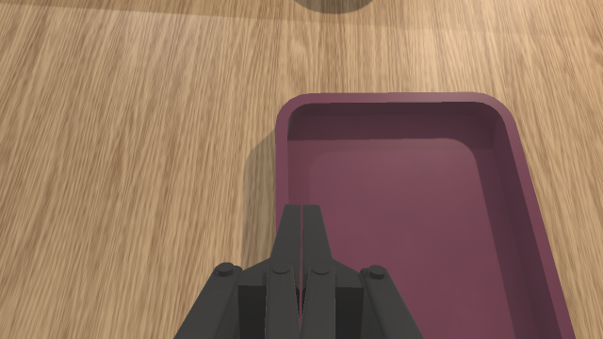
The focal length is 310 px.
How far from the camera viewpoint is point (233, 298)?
0.253ft

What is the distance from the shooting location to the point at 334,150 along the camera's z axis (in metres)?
0.226

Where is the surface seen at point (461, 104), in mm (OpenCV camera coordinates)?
(115, -47, 225)

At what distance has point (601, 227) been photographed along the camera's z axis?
0.718 ft

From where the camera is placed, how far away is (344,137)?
230mm

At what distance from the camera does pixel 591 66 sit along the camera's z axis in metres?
0.263

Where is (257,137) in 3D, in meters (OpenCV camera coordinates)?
(-0.032, -0.024, 0.231)

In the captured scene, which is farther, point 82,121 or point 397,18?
point 397,18

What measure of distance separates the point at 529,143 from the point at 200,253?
0.254 meters

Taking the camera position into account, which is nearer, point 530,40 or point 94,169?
point 94,169

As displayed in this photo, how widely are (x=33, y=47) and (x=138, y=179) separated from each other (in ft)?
0.483

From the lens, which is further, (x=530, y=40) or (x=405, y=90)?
(x=530, y=40)

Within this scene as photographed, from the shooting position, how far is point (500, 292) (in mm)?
199

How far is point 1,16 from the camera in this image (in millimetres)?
256

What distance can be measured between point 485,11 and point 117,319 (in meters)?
0.371

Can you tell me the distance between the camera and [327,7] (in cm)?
27.3

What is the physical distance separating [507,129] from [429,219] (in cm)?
8.4
